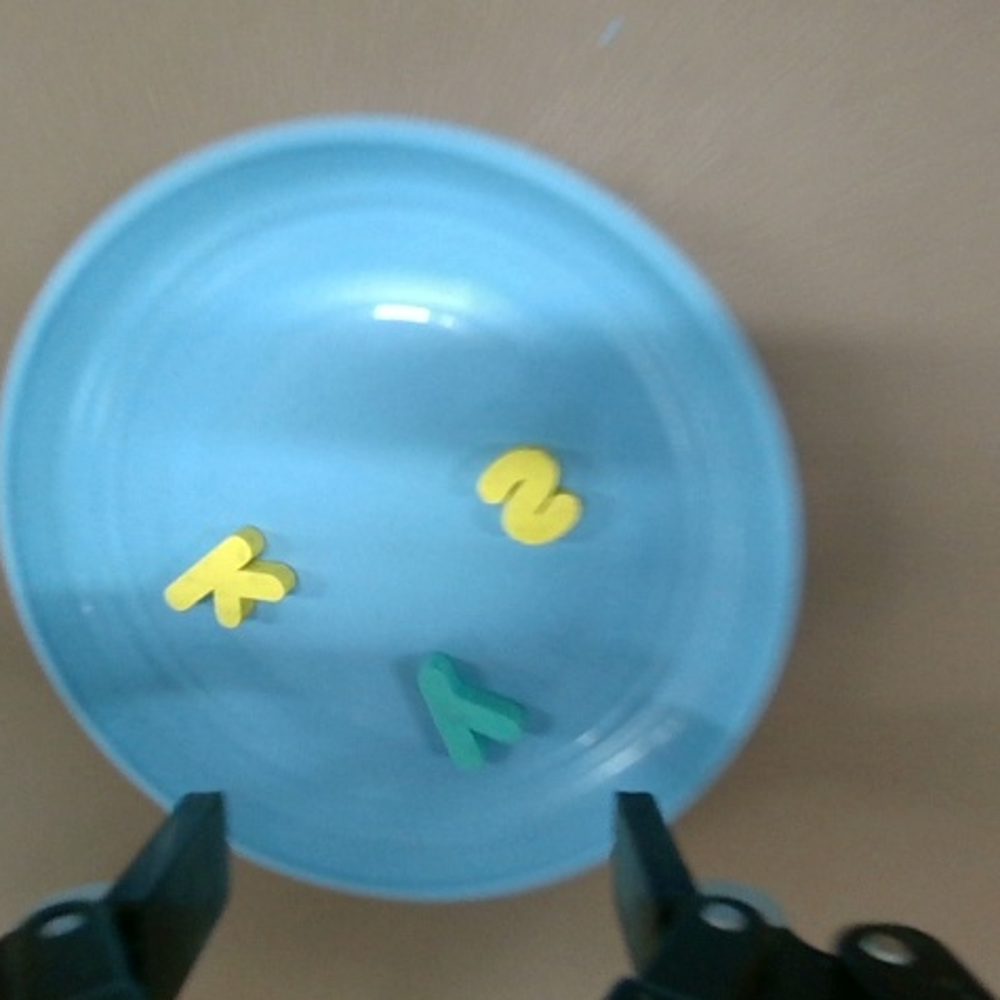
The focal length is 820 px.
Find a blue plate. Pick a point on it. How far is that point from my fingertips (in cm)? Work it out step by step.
Where the fingertips would meet: at (420, 822), depth ≈ 16.4 cm
Blue plate: at (300, 337), depth ≈ 19.8 cm
Ahead = object depth − fingertip depth = 19.8 − 16.4 = 3.4 cm
Right of the fingertips ≈ -3.1 cm
Down from the fingertips ≈ -10.5 cm
Straight-line distance = √(ahead² + right² + down²) = √(3.4² + (-3.1)² + (-10.5)²) = 11.5 cm
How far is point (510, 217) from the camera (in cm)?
18.1
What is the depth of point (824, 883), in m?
0.239
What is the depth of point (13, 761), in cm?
26.4
